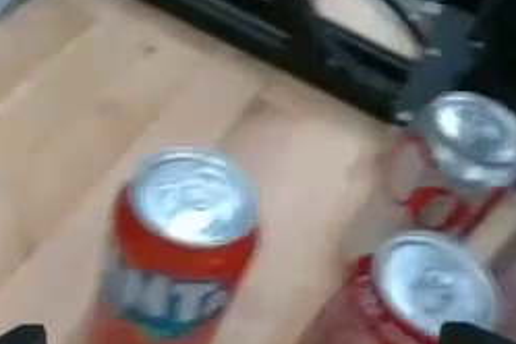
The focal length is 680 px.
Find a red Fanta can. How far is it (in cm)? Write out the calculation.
Location: (175, 278)
Edge pixels: (108, 256), (238, 281)
Apparent size = √((238 − 108)² + (281 − 256)²) = 132 px
Physical size ≈ 5.6 cm
Distance from the camera = focal length × physical size ÷ apparent size = 680 × 5.6 ÷ 132 = 28.8 cm
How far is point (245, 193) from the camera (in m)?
0.282
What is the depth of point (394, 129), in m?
0.522
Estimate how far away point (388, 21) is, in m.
0.640
